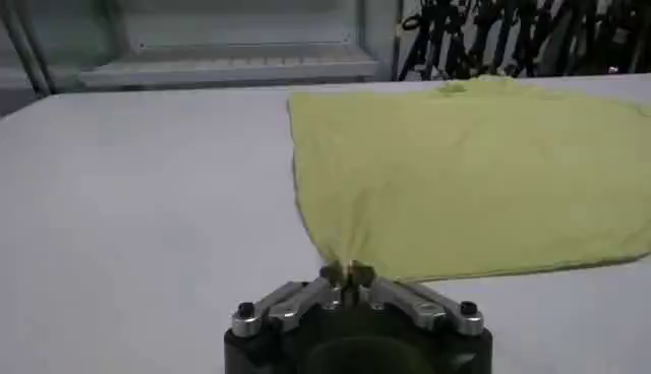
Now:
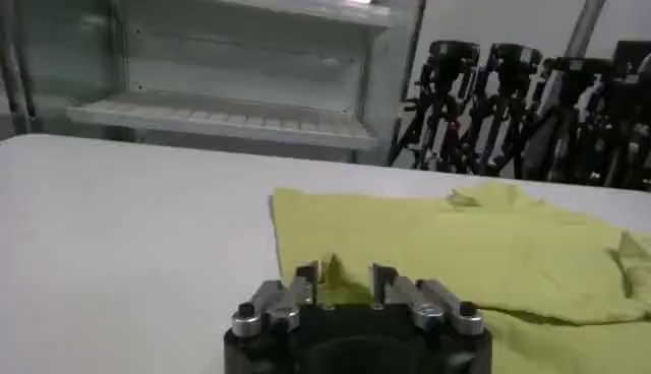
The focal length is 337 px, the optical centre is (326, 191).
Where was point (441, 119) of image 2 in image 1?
[445, 32]
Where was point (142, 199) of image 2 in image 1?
[166, 133]
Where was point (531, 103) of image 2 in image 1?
[544, 1]
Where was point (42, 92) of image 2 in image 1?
[54, 63]
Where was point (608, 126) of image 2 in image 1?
[632, 13]
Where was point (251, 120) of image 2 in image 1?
[254, 61]
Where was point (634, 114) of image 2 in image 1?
out of view
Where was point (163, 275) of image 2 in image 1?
[193, 182]
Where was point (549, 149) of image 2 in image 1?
[564, 49]
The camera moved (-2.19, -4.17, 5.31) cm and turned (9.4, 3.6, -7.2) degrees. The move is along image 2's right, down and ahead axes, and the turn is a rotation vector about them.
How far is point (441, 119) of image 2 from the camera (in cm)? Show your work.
In image 1: (445, 32)
Lens distortion: small
Without the rotation = (445, 32) rotated by (-9.4, -3.6, 7.2) degrees = (430, 111)
Shift in x = 430 − 441 = -11 px
Pixels from centre = 430 − 326 = 104 px
Depth = (focal length × move right − pixels from centre × move ahead) ÷ shift = (337 × (-2.19) − 104 × 5.31) ÷ (-11) = (-738.03 − 552.24) ÷ (-11) = -1290.27 ÷ (-11) = 117.3 cm
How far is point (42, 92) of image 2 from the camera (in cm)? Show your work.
In image 1: (54, 63)
Lens distortion: small
Without the rotation = (54, 63) rotated by (-9.4, -3.6, 7.2) degrees = (49, 85)
Shift in x = 49 − 42 = 7 px, too small to triangulate
Depth ≈ 84.6 cm
